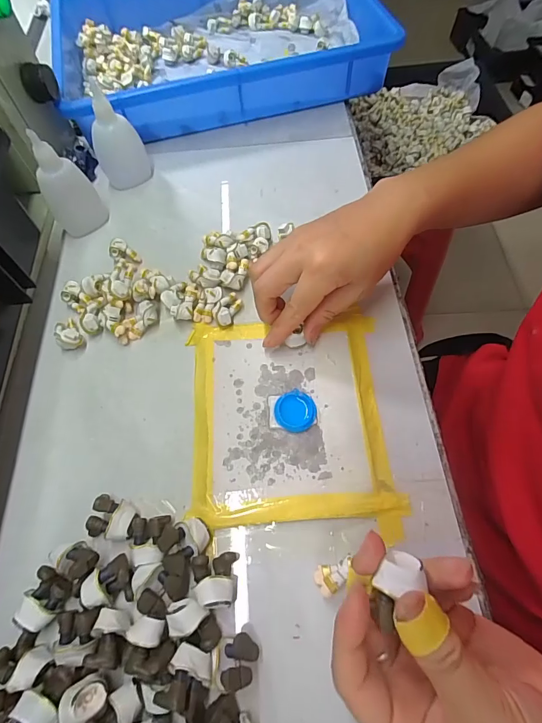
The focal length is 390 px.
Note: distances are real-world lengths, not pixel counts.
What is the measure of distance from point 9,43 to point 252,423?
38.6 cm

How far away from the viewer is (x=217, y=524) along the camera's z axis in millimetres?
260

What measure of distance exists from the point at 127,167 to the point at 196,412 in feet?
0.864

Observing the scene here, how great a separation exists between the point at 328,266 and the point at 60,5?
20.17 inches

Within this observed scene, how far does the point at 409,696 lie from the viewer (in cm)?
17.8

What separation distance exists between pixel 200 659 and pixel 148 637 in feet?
0.100

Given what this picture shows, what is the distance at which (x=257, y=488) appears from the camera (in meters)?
0.269

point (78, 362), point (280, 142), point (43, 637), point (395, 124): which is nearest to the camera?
point (43, 637)

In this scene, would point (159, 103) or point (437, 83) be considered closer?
point (159, 103)

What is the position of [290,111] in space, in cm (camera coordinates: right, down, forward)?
(2.2, -28.8, 43.7)

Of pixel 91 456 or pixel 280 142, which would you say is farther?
pixel 280 142

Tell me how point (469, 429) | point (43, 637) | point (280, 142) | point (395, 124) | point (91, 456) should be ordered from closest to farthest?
point (43, 637)
point (91, 456)
point (469, 429)
point (280, 142)
point (395, 124)

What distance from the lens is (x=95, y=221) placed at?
0.371 m

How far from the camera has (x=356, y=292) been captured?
280 millimetres

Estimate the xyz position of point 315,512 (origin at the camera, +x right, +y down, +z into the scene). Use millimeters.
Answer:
(29, 98, 262)

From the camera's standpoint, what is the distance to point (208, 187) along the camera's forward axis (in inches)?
15.45

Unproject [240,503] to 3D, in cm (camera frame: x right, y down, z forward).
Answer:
(-2.1, 9.4, 26.5)

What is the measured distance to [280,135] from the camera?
1.393ft

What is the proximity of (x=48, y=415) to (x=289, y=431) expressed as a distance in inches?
7.27

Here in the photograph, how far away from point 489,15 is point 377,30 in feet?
5.716

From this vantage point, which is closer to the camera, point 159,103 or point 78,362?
point 78,362

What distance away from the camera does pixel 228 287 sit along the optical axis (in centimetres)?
33.1

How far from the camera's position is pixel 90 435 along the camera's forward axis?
29.2 cm
